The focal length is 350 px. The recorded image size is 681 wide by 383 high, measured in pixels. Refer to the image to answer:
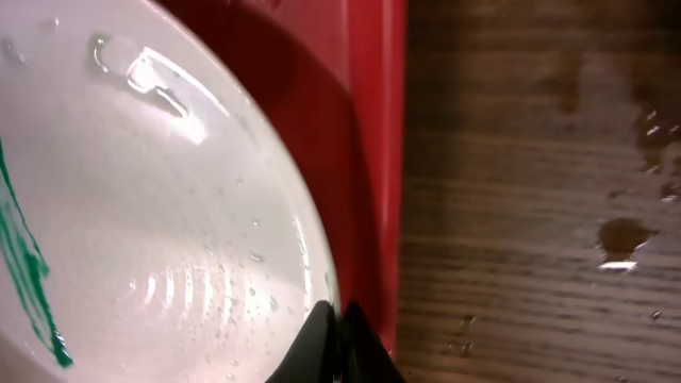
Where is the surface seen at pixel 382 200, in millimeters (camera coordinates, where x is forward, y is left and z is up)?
(98, -13, -3)

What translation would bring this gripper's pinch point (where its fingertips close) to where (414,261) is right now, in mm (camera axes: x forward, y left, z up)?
(12, -24, 13)

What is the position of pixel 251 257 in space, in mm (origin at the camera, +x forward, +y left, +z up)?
(107, 27, -21)

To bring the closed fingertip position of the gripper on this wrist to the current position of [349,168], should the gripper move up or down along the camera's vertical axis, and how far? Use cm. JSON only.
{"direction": "up", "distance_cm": 4.1}

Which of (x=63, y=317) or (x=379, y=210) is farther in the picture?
(x=63, y=317)

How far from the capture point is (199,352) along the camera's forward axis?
121mm

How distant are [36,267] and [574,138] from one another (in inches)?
7.02

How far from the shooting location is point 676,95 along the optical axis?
7.6 centimetres

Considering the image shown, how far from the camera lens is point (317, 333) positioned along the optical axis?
2.84 inches

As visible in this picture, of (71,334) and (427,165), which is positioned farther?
(71,334)

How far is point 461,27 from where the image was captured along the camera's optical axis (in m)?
0.080

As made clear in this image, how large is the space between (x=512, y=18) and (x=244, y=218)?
0.086 meters

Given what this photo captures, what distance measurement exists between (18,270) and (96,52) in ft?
0.296

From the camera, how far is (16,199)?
0.120 meters

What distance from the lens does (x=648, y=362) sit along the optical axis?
4.00 inches

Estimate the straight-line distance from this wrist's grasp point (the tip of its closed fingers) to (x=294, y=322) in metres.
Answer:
0.020

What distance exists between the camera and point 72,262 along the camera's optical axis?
0.398 ft

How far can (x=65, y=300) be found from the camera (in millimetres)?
126

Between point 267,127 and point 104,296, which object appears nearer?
point 267,127

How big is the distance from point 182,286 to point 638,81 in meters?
0.138

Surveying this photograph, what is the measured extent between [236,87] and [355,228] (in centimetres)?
5.2

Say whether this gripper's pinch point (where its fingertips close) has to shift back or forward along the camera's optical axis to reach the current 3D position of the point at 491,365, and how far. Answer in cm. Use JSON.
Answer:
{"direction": "forward", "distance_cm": 2.0}

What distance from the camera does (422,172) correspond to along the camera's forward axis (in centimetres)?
9.5

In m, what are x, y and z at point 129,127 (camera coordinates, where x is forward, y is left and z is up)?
(0.103, 0.062, 0.019)
